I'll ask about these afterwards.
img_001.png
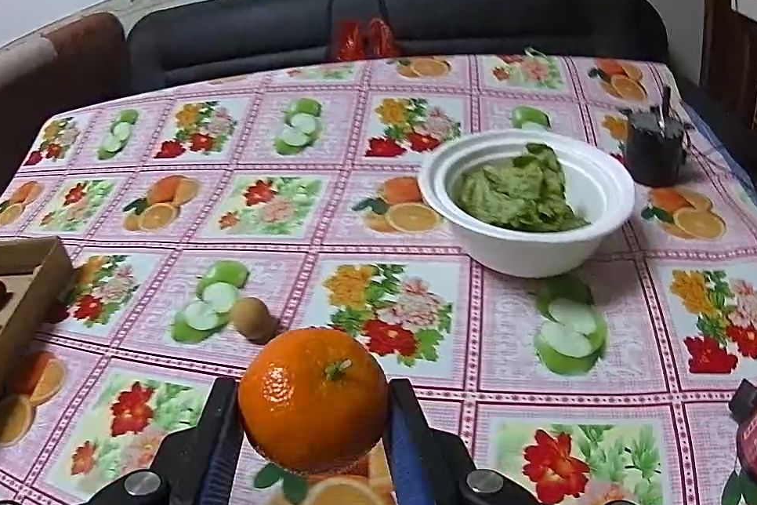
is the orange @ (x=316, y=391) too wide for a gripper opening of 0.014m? Yes.
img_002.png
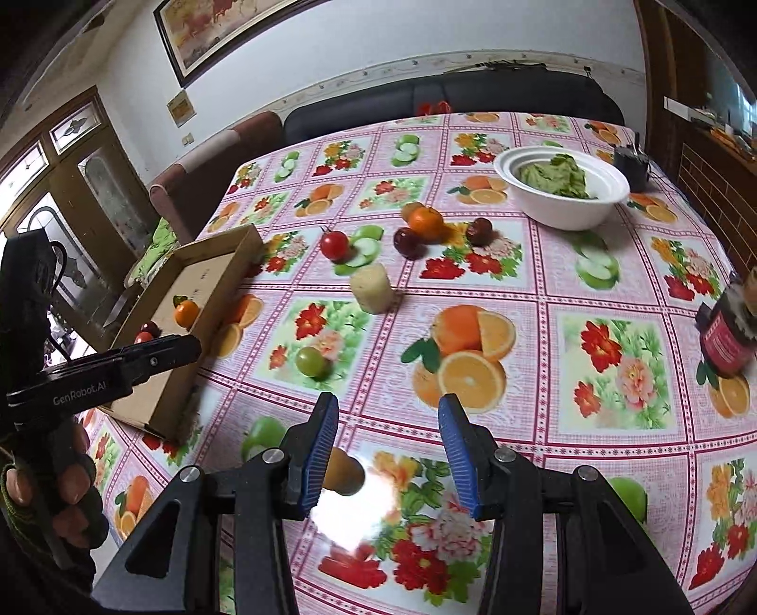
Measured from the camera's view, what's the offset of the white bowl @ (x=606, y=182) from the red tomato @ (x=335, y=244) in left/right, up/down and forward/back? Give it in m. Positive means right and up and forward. (0.29, 0.07, -0.07)
